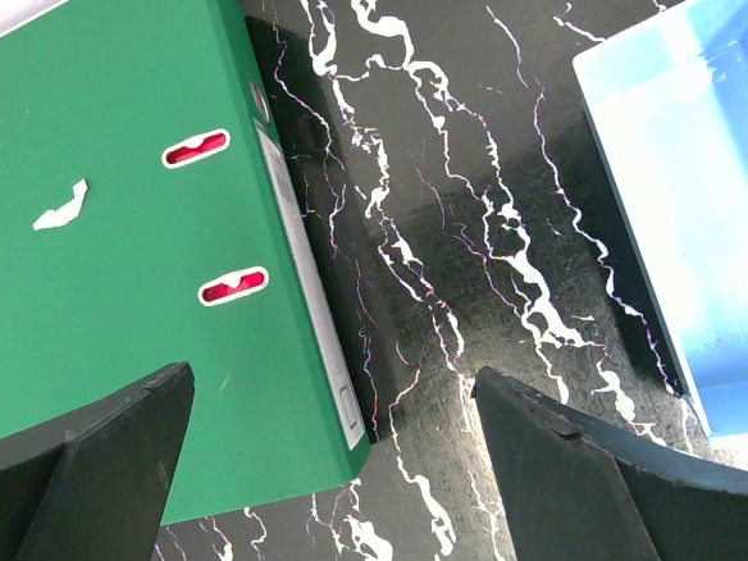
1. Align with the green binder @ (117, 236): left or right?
left
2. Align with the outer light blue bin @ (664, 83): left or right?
right
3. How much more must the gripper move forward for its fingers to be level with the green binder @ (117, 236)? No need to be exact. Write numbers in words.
five inches
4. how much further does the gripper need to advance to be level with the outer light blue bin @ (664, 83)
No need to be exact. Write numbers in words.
seven inches
